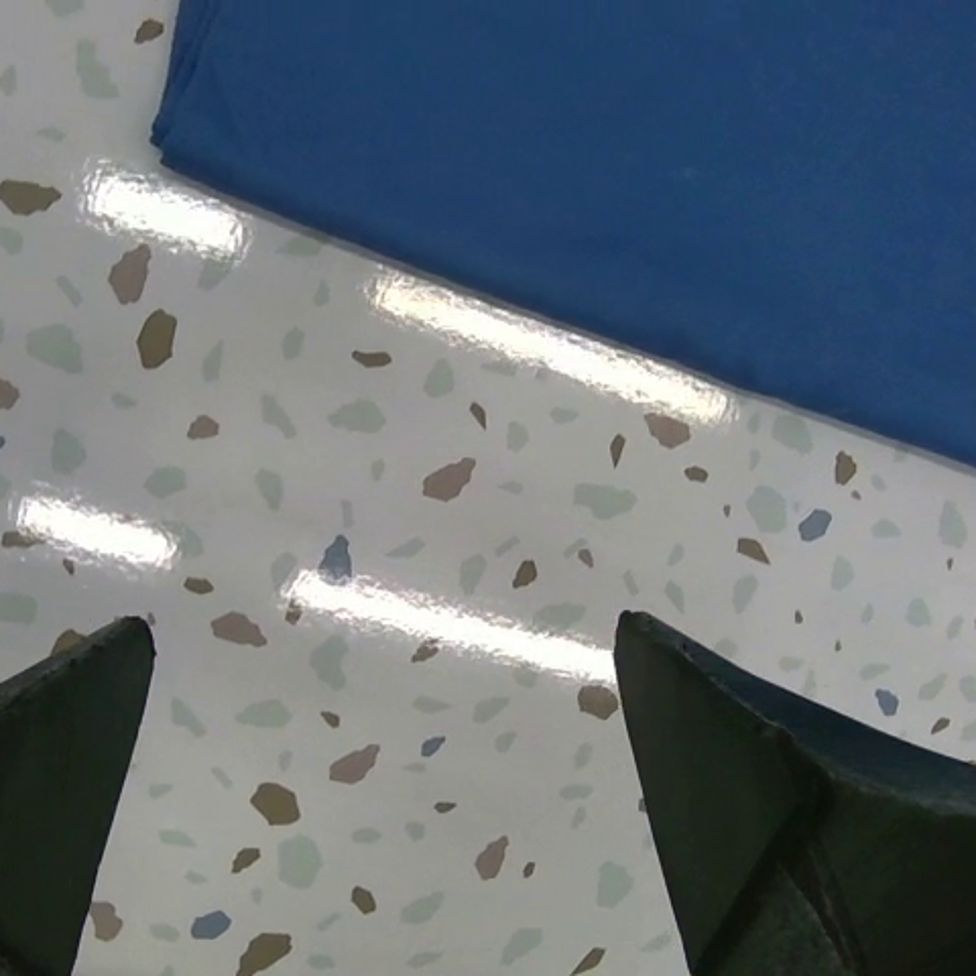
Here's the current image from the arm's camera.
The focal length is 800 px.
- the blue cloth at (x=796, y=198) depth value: 29.9 cm
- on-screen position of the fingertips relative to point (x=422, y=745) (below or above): above
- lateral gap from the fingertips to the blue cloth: right 14.9 cm
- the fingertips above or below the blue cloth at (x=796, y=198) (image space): below
